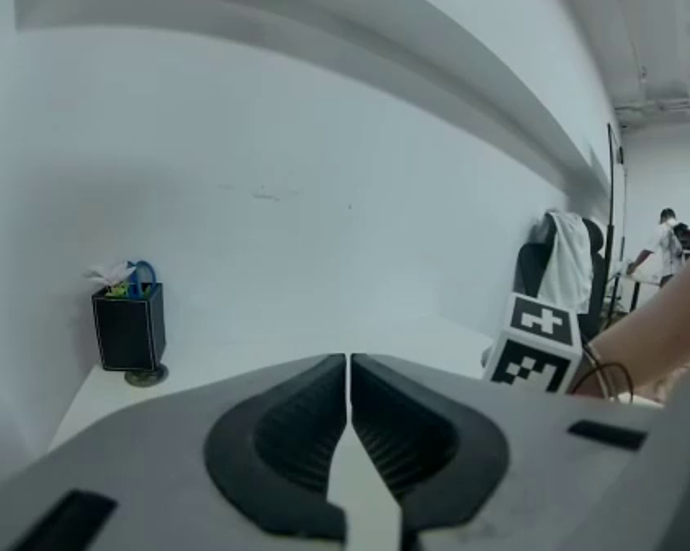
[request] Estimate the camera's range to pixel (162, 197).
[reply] The depth is 33.9 centimeters.
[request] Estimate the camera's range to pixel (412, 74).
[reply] The depth is 49.0 centimeters.
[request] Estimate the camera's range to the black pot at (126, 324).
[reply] The depth is 28.6 centimeters.
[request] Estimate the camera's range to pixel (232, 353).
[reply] The depth is 42.9 centimeters.
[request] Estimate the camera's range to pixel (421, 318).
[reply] The depth is 69.4 centimeters.
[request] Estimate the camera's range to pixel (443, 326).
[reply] The depth is 65.8 centimeters.
